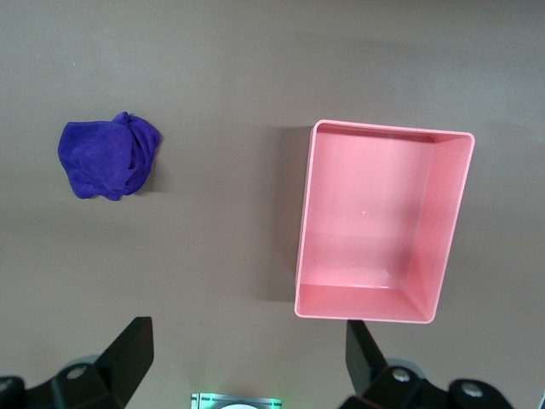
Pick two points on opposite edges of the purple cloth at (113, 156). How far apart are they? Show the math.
Real size ≈ 16.7 cm
Edge pixels: (63, 166), (155, 149)
Apparent size = √((155 − 63)² + (166 − 149)²) = 94 px
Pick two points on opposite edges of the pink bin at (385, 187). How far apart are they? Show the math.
Real size ≈ 32.9 cm
Edge pixels: (373, 320), (393, 127)
Apparent size = √((393 − 373)² + (320 − 127)²) = 194 px
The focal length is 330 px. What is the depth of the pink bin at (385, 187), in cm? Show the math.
Depth = focal length × real size / apparent size = 330 × 32.9 / 194 = 56.0 cm
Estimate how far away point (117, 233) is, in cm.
61.1
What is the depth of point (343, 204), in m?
0.602
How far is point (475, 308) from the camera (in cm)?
66.7
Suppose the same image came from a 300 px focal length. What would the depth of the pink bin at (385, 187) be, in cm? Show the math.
Depth = focal length × real size / apparent size = 300 × 32.9 / 194 = 50.9 cm
